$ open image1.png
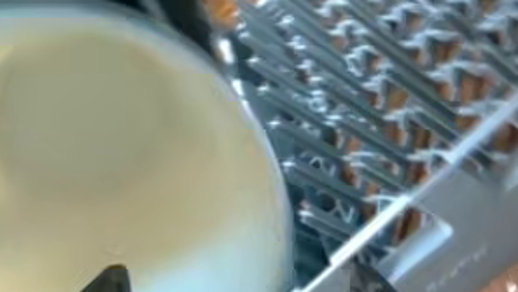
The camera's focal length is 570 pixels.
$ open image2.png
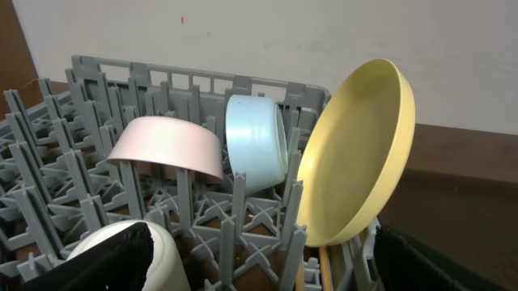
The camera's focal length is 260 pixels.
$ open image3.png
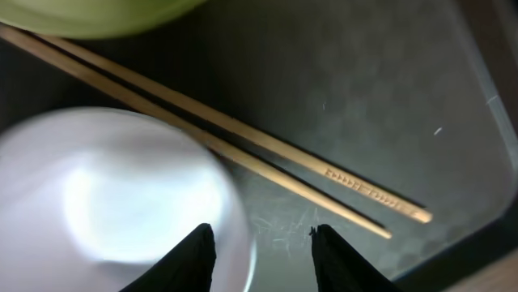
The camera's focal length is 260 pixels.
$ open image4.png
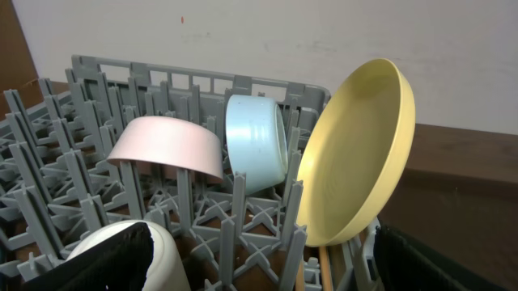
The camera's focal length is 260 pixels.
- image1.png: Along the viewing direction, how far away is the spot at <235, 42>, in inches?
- 24.9 inches
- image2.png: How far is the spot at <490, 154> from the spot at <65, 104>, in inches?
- 32.5 inches
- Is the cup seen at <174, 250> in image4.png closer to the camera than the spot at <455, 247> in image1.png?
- Yes
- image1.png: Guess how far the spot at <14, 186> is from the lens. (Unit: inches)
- 5.0 inches
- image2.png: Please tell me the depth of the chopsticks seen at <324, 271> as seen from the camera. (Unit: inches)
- 9.7 inches
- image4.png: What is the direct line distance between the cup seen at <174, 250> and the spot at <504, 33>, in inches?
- 27.6 inches
